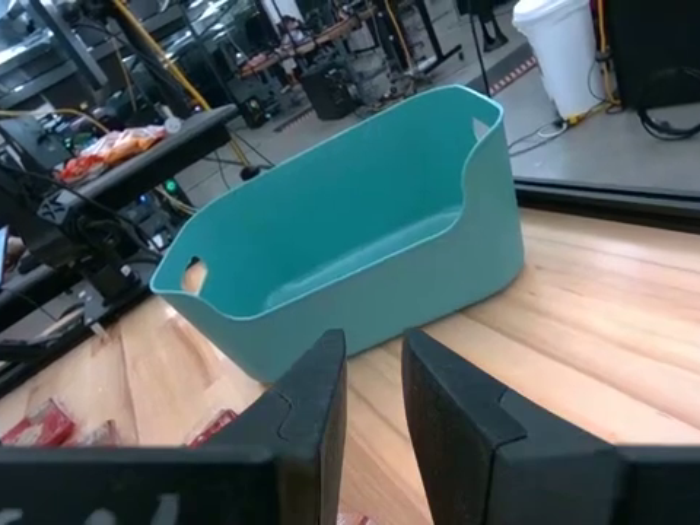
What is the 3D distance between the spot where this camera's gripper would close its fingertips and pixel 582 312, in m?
0.244

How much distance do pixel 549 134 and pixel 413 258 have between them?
2595 millimetres

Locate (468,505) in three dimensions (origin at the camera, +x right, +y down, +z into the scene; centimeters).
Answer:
(1.8, 3.7, 7.3)

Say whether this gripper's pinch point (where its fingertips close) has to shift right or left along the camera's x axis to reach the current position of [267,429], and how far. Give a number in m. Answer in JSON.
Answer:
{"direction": "left", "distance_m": 0.018}

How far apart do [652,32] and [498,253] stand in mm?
2190

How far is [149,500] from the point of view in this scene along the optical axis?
35 mm

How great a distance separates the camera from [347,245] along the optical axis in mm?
499

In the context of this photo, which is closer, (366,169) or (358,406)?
(358,406)

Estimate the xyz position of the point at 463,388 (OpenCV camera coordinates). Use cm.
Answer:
(1.8, 2.0, 7.6)

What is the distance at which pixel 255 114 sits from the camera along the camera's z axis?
4586 millimetres

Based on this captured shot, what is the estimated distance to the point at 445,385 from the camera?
8.0cm

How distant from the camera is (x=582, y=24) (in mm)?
2298

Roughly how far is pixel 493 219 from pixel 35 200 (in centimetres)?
59.5

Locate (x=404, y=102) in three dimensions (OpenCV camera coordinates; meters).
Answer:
(0.048, -0.142, 0.423)

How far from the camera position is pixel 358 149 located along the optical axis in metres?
0.452

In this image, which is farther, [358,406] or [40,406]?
[40,406]

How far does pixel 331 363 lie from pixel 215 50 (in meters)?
4.606

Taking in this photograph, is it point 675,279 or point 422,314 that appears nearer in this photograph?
point 675,279

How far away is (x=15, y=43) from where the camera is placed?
3.715 metres

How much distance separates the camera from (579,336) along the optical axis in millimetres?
293

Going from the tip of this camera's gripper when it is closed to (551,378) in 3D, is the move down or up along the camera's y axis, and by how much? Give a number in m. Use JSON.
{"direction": "down", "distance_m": 0.048}

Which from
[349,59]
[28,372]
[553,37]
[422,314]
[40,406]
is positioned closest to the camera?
[422,314]

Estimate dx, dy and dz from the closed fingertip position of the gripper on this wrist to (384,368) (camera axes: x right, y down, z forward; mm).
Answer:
(18, 59, 238)

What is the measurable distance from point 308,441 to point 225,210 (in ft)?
1.396

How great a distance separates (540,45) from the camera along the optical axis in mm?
2427

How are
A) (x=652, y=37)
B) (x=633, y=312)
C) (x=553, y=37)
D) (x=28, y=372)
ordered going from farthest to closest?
(x=553, y=37) → (x=652, y=37) → (x=28, y=372) → (x=633, y=312)

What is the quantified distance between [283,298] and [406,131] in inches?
8.35
